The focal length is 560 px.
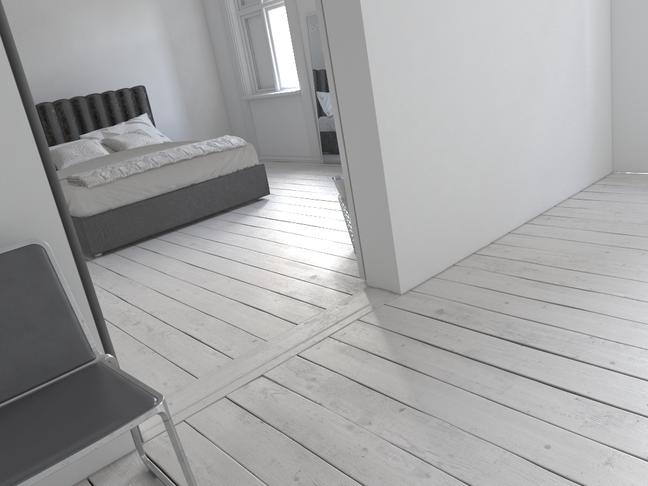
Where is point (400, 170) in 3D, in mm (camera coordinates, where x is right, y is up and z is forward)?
(344, 327, 2542)

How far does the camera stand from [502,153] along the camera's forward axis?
306 cm

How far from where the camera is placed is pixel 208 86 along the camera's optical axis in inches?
288

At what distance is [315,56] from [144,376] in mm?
4331

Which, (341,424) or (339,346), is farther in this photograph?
(339,346)

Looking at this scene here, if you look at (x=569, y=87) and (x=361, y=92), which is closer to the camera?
(x=361, y=92)

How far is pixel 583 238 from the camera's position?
2930 millimetres

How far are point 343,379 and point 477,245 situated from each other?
4.35ft

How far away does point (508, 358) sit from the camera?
78.6 inches

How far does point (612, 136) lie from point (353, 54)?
2.44 m

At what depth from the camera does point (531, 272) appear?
2643 millimetres

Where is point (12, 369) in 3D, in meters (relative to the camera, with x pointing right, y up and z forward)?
(-0.79, -0.32, 1.42)

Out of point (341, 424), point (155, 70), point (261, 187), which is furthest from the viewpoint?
point (155, 70)

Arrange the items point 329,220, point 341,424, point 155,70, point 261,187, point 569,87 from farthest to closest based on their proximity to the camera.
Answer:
point 155,70 → point 261,187 → point 329,220 → point 569,87 → point 341,424

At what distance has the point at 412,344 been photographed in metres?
2.21

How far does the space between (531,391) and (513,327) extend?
1.40 feet

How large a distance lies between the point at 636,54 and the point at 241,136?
195 inches

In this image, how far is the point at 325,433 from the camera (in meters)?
1.77

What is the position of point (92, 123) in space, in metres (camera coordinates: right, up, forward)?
(-2.45, 1.26, 5.95)

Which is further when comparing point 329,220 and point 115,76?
point 115,76

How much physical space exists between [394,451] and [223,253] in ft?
7.69

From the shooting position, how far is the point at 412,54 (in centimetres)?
250

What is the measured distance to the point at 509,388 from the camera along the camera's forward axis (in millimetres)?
1837
